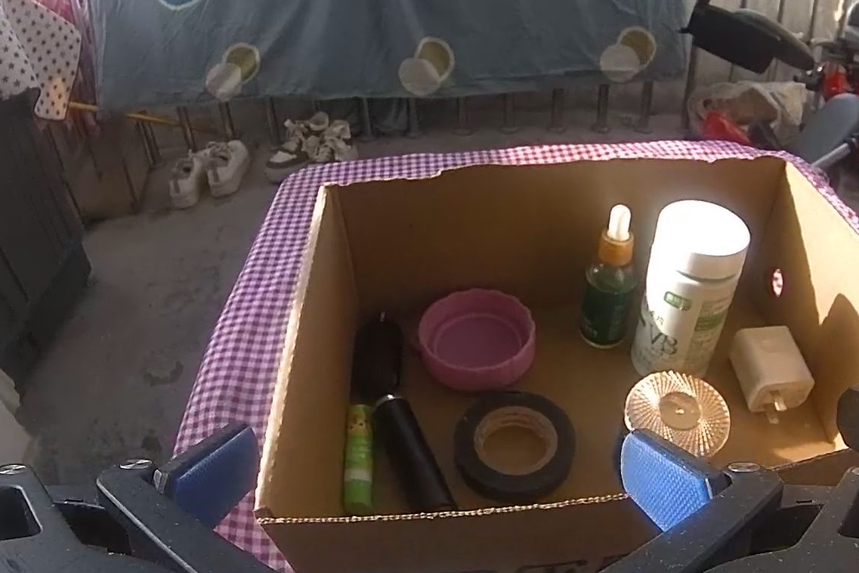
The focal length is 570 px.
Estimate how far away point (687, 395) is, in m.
0.258
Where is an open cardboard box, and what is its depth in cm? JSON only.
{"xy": [295, 345], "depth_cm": 22.0}
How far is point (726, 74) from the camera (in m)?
1.451
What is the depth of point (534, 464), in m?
0.280
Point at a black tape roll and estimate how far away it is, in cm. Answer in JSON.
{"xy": [514, 444], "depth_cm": 29.1}
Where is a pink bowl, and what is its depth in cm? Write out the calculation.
Position in the image: (477, 339)
Edge pixels: (413, 345), (535, 334)
Span in the image = √((535 - 413)² + (345 - 334)²) = 122 px
Physical span ≈ 7.1 cm
Distance from the camera = focal length × physical span / span in the image = 570 × 7.1 / 122 = 33.2 cm
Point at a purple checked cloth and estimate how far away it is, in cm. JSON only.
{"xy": [227, 329], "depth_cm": 37.8}
